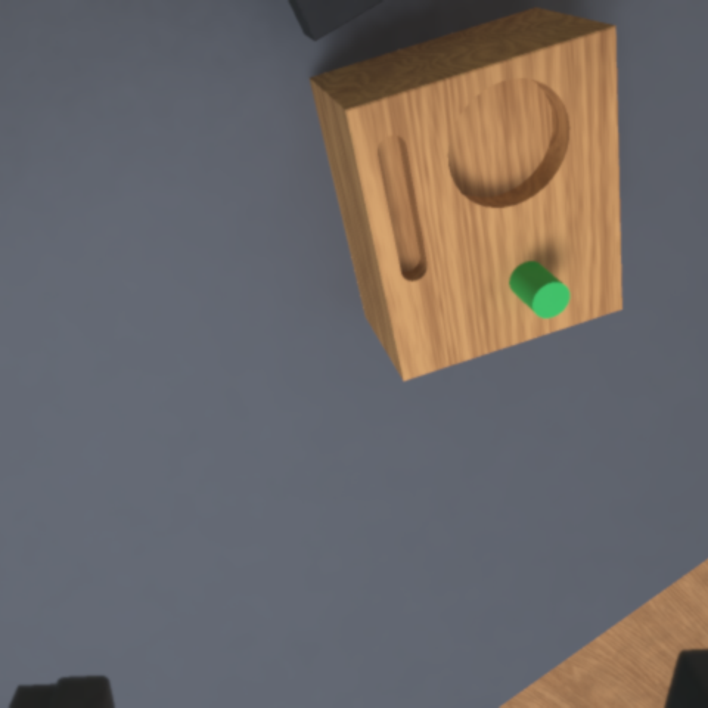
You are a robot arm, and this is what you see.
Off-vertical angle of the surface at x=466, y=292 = 90°
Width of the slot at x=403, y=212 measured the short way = 0.4 inches
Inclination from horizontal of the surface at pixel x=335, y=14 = 0°
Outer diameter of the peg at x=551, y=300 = 0.5 inches
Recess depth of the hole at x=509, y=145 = 0.5 inches
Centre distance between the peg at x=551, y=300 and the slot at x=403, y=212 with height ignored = 2.2 inches
